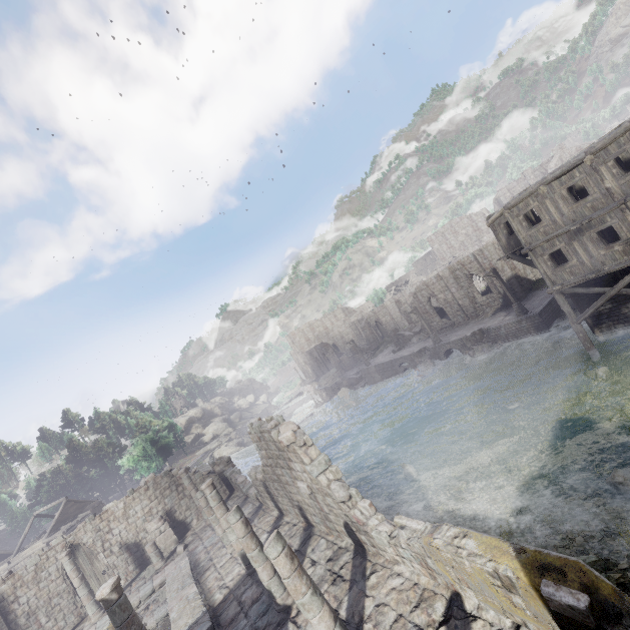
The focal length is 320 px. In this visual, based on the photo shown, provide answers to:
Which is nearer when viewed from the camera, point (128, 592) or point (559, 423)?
point (559, 423)

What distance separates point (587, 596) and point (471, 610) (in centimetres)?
297

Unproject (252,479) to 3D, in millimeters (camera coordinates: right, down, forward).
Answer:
(-3388, 8979, 17408)

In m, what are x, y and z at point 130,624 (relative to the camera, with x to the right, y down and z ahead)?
(-4.81, 8.09, 8.31)

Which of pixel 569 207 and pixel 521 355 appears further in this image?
pixel 521 355

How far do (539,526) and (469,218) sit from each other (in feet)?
167

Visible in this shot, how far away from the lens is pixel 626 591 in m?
7.66

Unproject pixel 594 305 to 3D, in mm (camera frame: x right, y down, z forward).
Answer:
(15663, -478, 18000)

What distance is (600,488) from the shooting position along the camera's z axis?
11.2 m

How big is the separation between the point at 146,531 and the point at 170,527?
1.58 m

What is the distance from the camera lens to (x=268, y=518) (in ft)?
54.8

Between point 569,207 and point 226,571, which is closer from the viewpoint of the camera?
point 226,571

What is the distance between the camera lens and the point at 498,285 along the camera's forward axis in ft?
108

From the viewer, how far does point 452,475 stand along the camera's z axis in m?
16.9

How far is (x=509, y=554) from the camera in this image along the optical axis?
5936 millimetres

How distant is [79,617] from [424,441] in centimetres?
2375

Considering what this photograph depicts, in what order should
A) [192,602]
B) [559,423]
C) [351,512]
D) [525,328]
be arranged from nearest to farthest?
[351,512] → [192,602] → [559,423] → [525,328]

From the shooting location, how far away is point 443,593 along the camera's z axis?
7.45 m

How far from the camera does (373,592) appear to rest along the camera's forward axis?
861 cm

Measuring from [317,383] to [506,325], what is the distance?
51.3 metres

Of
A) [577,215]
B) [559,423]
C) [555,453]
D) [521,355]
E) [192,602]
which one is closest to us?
[192,602]

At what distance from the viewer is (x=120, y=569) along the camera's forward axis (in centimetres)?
2047

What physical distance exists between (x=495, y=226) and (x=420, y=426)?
51.4ft
